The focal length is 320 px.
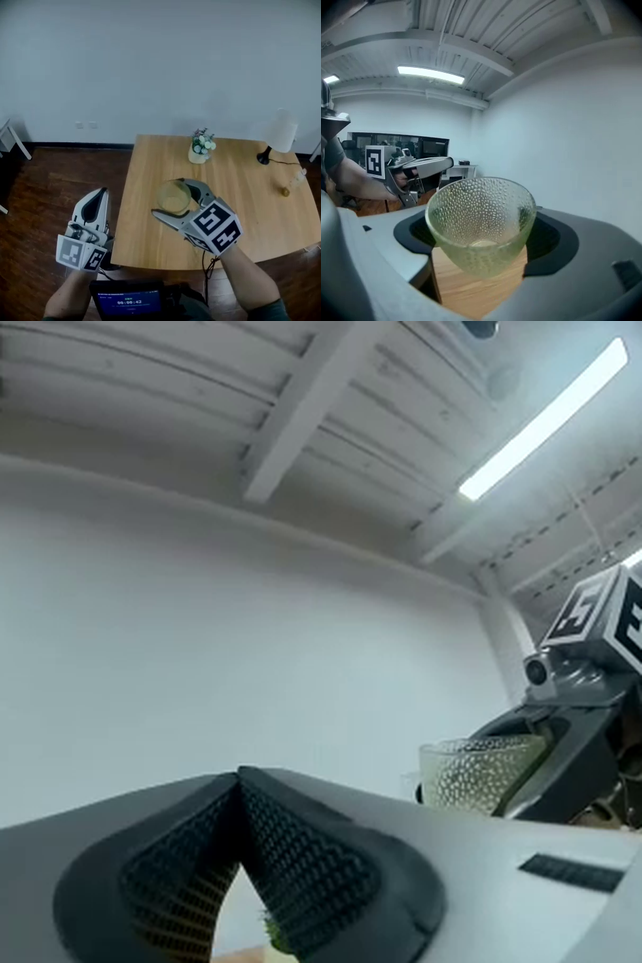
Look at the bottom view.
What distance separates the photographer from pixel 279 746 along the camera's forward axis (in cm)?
132.4

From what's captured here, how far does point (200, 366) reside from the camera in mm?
1050

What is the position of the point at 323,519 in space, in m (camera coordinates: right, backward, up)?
(0.031, -1.895, 0.755)

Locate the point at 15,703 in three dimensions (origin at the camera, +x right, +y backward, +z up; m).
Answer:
(-0.994, -0.766, -0.248)

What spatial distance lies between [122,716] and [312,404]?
58.02 inches

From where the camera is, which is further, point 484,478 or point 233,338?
point 484,478

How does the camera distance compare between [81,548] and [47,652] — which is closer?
[47,652]

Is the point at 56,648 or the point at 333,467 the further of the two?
the point at 333,467

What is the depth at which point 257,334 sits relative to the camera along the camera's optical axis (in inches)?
39.00

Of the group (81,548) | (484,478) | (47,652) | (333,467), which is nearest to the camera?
(47,652)

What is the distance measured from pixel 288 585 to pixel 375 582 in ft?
2.398

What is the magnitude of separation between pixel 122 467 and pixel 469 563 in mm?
3147

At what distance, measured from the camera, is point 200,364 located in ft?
3.409

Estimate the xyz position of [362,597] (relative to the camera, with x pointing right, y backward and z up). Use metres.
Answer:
(0.269, -2.019, 0.275)

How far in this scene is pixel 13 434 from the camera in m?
0.863

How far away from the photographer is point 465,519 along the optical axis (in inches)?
85.21

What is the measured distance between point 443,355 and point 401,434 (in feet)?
1.626

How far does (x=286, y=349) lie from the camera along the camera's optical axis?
1087mm

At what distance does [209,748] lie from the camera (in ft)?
3.775

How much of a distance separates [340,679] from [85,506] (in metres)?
1.525

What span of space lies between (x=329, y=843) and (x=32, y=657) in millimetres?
1270

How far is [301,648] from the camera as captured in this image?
5.195 ft

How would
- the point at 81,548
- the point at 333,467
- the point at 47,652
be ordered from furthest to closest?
1. the point at 333,467
2. the point at 81,548
3. the point at 47,652
